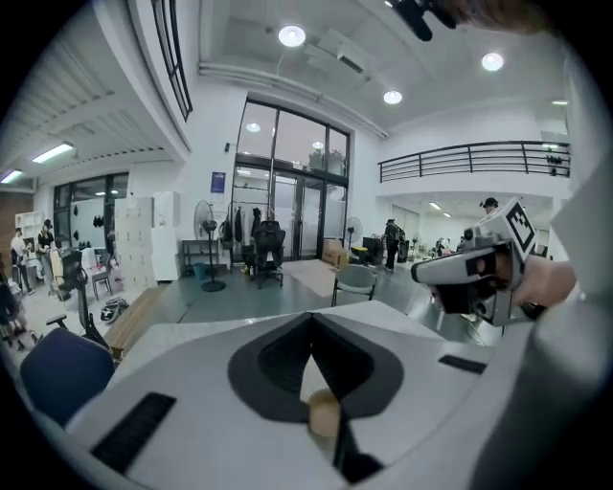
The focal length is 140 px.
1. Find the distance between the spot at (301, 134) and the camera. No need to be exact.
3.6 meters.
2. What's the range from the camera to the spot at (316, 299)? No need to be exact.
2.1 meters.
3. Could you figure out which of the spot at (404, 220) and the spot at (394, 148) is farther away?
The spot at (404, 220).
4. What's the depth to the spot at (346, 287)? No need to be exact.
1.5 meters.
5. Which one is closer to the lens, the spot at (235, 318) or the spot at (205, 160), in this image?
The spot at (235, 318).
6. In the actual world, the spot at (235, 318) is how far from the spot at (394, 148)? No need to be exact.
6.3 meters.
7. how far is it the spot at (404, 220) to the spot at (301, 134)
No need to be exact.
5.6 meters.
